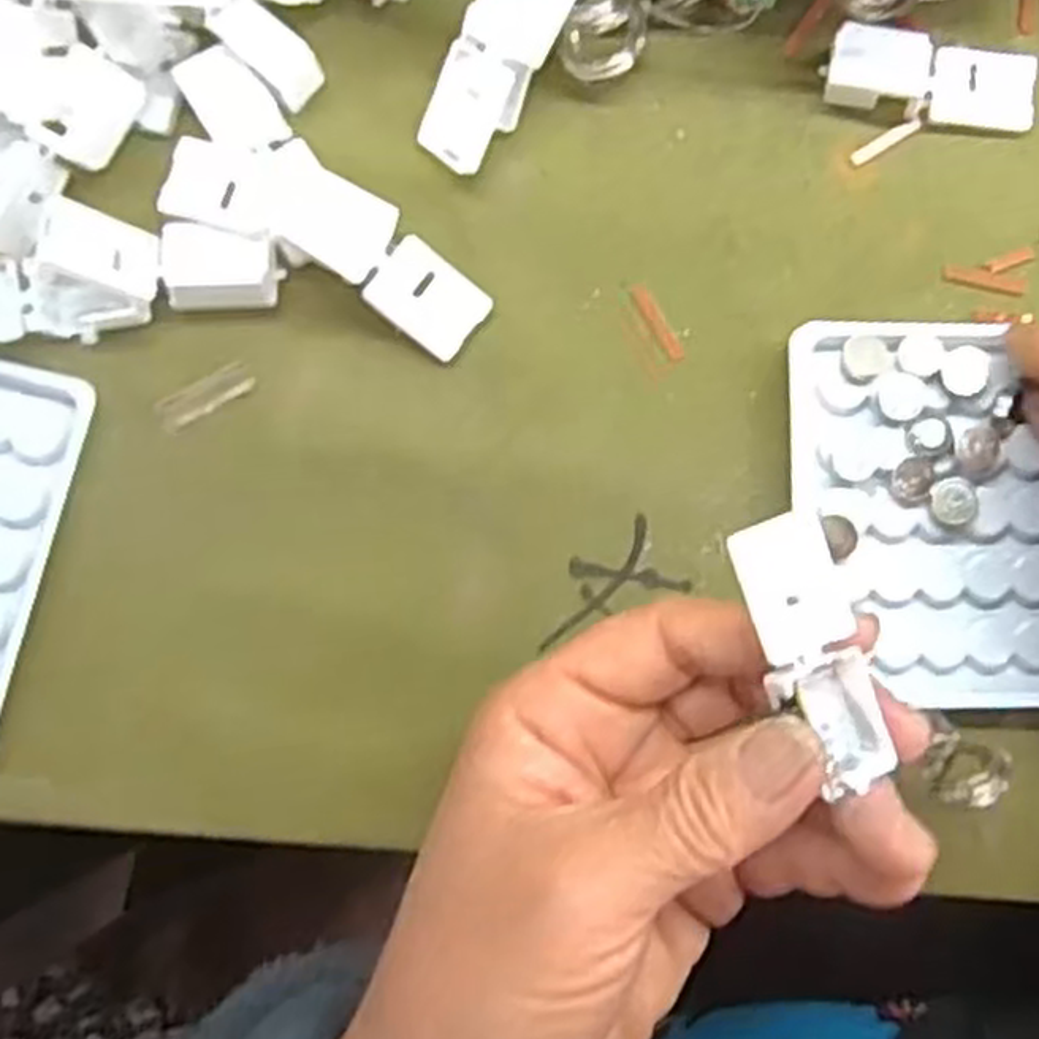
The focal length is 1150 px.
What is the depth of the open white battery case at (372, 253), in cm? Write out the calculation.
Endpoints: (270, 161), (480, 326)
Actual span ≈ 6.5 cm
Span in the image = √((480 − 270)² + (326 − 161)²) = 267 px
Distance = focal length × actual span ÷ span in the image = 1150 × 6.5 ÷ 267 = 28.0 cm
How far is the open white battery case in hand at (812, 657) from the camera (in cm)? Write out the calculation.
Endpoints: (771, 517), (857, 794)
Actual span ≈ 5.8 cm
Span in the image = √((857 − 771)² + (794 − 517)²) = 290 px
Distance = focal length × actual span ÷ span in the image = 1150 × 5.8 ÷ 290 = 23.0 cm
